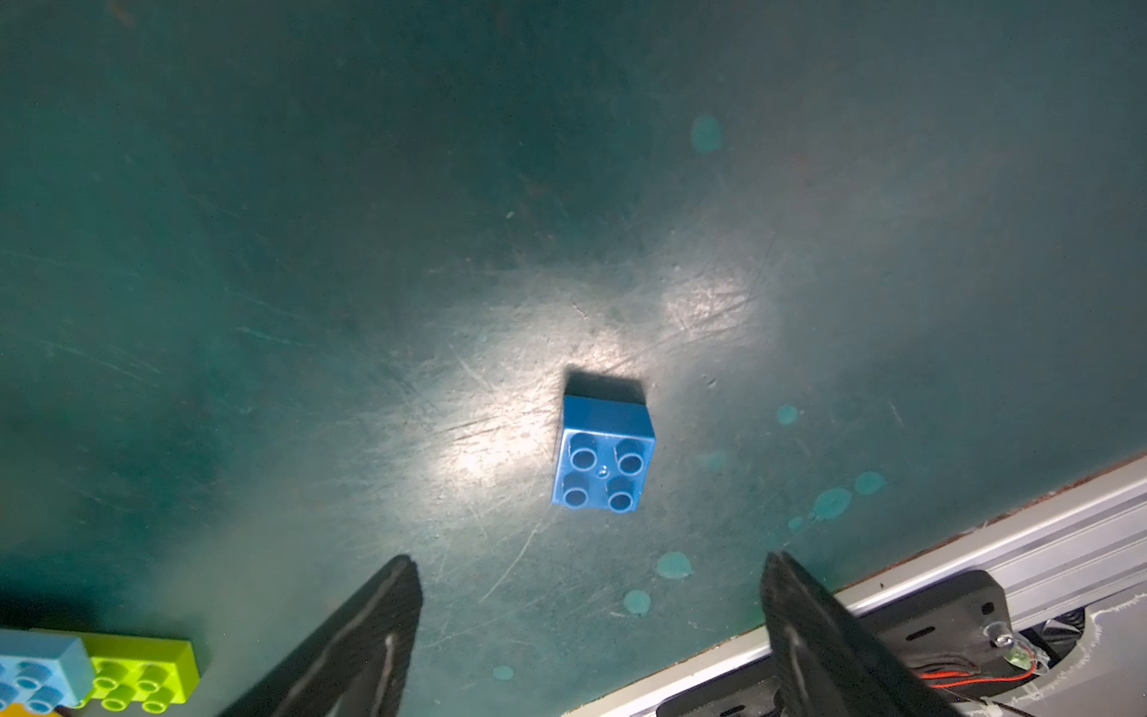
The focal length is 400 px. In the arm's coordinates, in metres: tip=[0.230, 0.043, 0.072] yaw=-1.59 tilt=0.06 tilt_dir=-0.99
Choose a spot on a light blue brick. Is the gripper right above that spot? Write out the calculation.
Light blue brick: at (607, 429)
Going straight down, the gripper lands at: (571, 457)
Error right in the image: about 0.012 m
Error up in the image: about 0.008 m
Image right, in the arm's axes = (cos(yaw), sin(yaw)) = (cos(-1.59), sin(-1.59)) = (-0.019, -1.000)
Image up, in the arm's axes = (-sin(yaw), cos(yaw)) = (1.000, -0.019)
Move = error right * image right + error up * image up = 0.012 * (-0.019, -1.000) + 0.008 * (1.000, -0.019) = (0.008, -0.012) m
Target = tip + move = (0.230, 0.043) + (0.008, -0.012) = (0.238, 0.031) m
Length of the move = sqrt(0.008^2 + (-0.012)^2) = 0.014 m
Lined up (within 0.02 m)? 0.014 < 0.02, so yes
